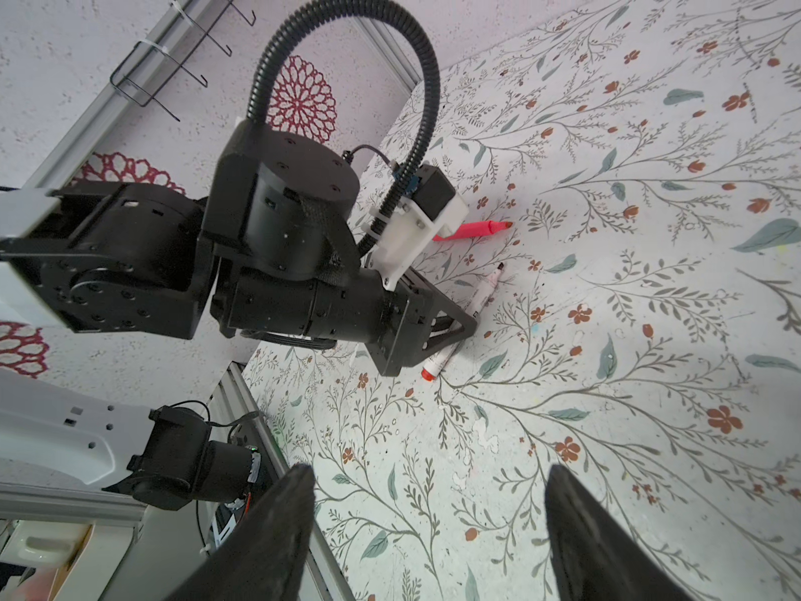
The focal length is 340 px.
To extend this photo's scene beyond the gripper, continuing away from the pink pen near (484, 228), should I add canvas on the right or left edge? Left
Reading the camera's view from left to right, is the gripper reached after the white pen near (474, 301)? No
